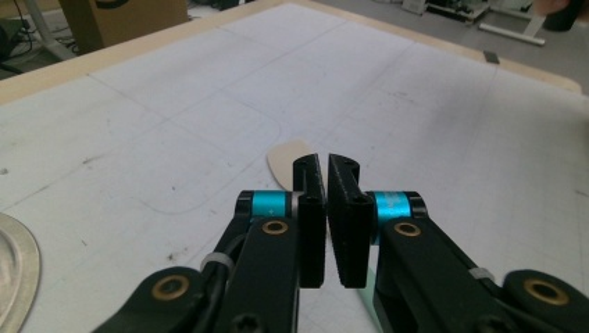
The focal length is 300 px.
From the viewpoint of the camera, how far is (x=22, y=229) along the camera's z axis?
0.630 ft

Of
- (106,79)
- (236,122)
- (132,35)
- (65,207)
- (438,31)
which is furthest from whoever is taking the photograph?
(438,31)

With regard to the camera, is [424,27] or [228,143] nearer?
[228,143]

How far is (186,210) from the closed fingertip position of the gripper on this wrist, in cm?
13.7

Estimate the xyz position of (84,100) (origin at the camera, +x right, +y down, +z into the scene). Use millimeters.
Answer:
(-210, -66, 299)

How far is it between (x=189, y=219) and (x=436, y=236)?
18.3cm

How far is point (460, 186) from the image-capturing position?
0.263 m

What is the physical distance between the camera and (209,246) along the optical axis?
198 millimetres

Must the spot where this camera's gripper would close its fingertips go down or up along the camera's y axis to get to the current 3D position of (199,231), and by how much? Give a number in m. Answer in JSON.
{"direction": "down", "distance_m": 0.037}

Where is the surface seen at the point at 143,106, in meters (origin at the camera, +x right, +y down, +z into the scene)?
(-0.151, -0.061, 0.301)

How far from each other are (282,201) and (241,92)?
283 mm

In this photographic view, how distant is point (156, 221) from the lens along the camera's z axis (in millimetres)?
208

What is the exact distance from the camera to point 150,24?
5.074ft

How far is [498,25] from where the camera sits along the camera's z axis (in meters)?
2.410

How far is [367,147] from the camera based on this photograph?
0.288 meters

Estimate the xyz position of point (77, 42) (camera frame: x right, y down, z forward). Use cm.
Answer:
(-111.2, -63.6, 152.8)

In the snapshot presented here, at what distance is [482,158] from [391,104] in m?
0.112

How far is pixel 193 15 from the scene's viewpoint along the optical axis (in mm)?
2027

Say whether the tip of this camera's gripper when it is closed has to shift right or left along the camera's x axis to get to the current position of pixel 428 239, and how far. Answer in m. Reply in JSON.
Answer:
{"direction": "right", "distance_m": 0.018}

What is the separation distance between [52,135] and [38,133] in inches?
0.48

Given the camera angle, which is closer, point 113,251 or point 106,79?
point 113,251

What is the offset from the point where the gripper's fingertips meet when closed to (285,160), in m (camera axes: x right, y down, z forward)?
(-0.018, -0.013, 0.151)

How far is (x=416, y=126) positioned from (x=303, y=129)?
0.405ft

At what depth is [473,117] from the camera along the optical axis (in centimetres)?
34.9

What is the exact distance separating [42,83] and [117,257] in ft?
0.808

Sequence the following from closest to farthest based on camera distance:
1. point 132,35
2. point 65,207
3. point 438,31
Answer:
point 65,207 < point 132,35 < point 438,31
